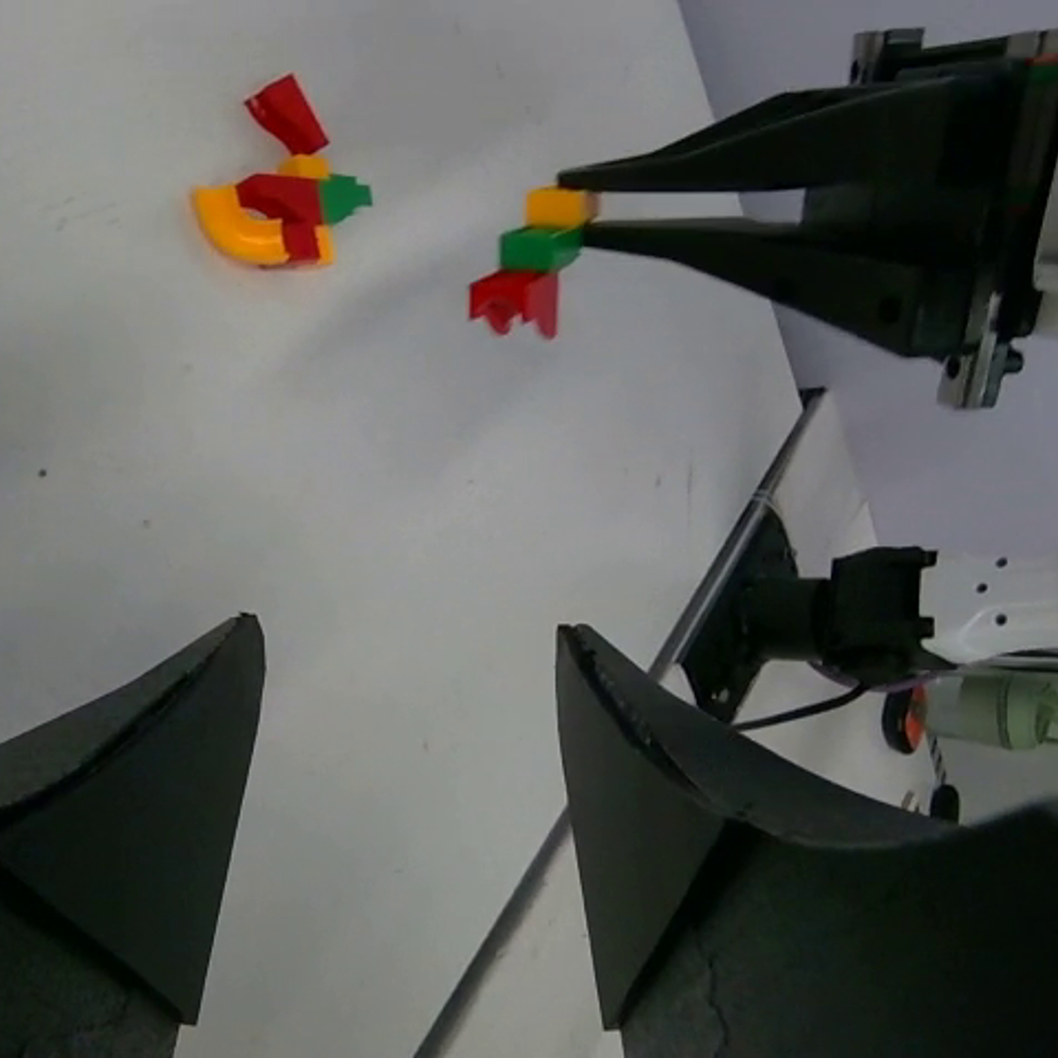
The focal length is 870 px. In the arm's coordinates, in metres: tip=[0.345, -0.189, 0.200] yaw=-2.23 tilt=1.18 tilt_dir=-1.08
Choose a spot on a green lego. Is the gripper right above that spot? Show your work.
Green lego: at (342, 192)
Going straight down, the gripper lands at: (13, 633)
Error right in the image ≈ 0.118 m
Error up in the image ≈ 0.196 m
Image right, in the arm's axes = (cos(yaw), sin(yaw)) = (cos(-2.23), sin(-2.23)) = (-0.612, -0.790)
Image up, in the arm's axes = (-sin(yaw), cos(yaw)) = (0.790, -0.612)
Move = error right × image right + error up × image up = 0.118 × (-0.612, -0.790) + 0.196 × (0.790, -0.612) = (0.083, -0.213) m
Target = tip + move = (0.345, -0.189) + (0.083, -0.213) = (0.428, -0.402) m
Distance to move = √(0.083² + (-0.213)²) = 0.229 m
Lined up (within 0.02 m)? 0.229 ≥ 0.02, so no
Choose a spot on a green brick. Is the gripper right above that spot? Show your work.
Green brick: at (527, 247)
Going straight down, the gripper lands at: (13, 633)
Error right in the image ≈ 0.071 m
Error up in the image ≈ 0.106 m
Image right, in the arm's axes = (cos(yaw), sin(yaw)) = (cos(-2.23), sin(-2.23)) = (-0.612, -0.790)
Image up, in the arm's axes = (-sin(yaw), cos(yaw)) = (0.790, -0.612)
Move = error right × image right + error up × image up = 0.071 × (-0.612, -0.790) + 0.106 × (0.790, -0.612) = (0.040, -0.121) m
Target = tip + move = (0.345, -0.189) + (0.040, -0.121) = (0.385, -0.310) m
Distance to move = √(0.040² + (-0.121)²) = 0.127 m
Lined up (within 0.02 m)? 0.127 ≥ 0.02, so no
